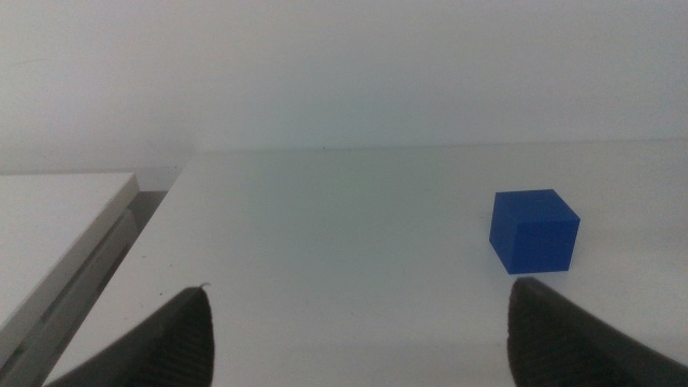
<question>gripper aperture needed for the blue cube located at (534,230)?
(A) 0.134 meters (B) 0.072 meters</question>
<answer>B</answer>
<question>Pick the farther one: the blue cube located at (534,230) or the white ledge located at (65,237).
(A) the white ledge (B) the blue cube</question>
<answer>A</answer>
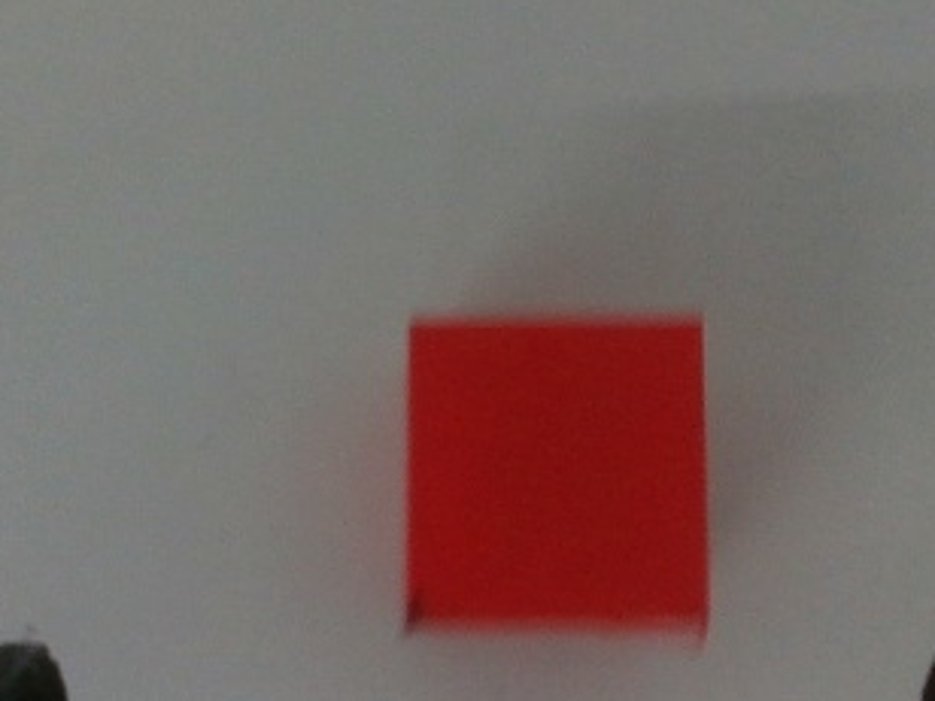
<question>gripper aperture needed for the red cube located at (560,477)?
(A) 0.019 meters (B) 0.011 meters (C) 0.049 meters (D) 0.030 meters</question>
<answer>C</answer>
